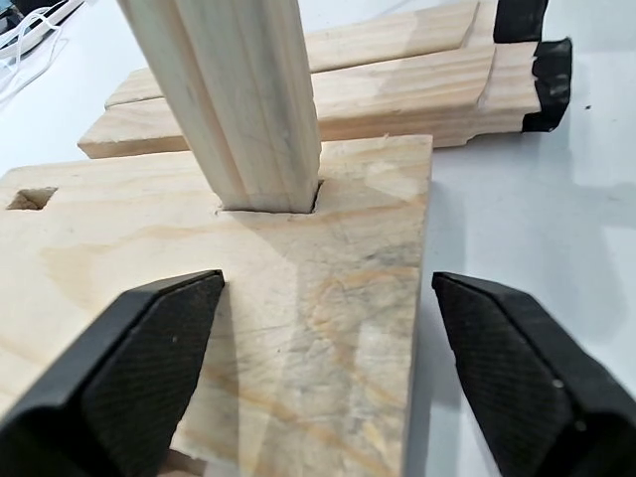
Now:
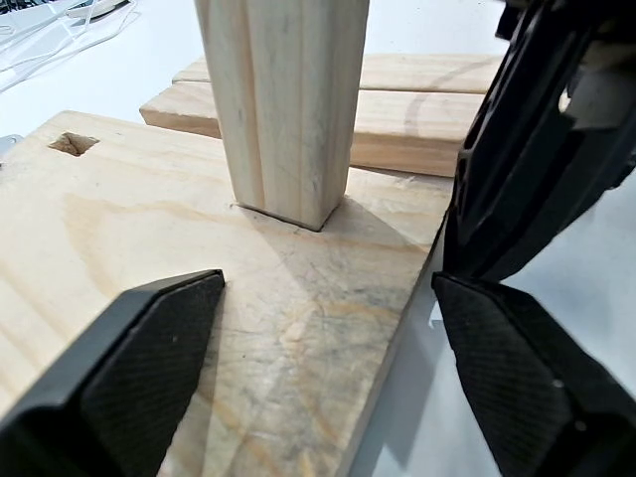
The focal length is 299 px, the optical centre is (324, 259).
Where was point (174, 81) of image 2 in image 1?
[107, 107]
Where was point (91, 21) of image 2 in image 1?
[22, 58]
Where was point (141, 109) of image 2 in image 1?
[79, 144]
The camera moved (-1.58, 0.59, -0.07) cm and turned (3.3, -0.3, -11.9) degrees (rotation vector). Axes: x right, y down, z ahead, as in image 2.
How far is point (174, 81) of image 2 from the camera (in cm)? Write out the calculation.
Same point in image 1: (107, 107)
Lens distortion: small
Without the rotation = (107, 107) rotated by (-3.3, 0.3, 11.9) degrees = (149, 89)
Disparity in x = 149 − 174 = -25 px
Pixels from centre = 149 − 324 = -175 px
Depth = (focal length × move right − pixels from centre × move ahead) / disparity = (299 × (-1.58) − (-175) × (-0.07)) / (-25) = (-472.42 − 12.25) / (-25) = -484.67 / (-25) = 19.4 cm
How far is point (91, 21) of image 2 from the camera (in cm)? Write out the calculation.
Same point in image 1: (22, 58)
Lens distortion: too large to triangulate
Depth ≈ 36.3 cm
